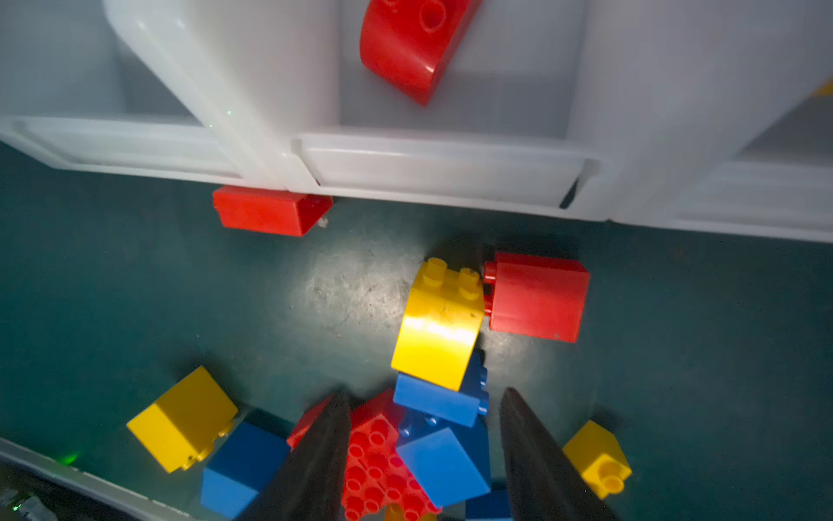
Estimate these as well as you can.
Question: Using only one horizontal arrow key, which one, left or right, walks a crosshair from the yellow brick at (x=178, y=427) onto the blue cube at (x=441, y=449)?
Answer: right

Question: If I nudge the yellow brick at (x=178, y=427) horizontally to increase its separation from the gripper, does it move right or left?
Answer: left

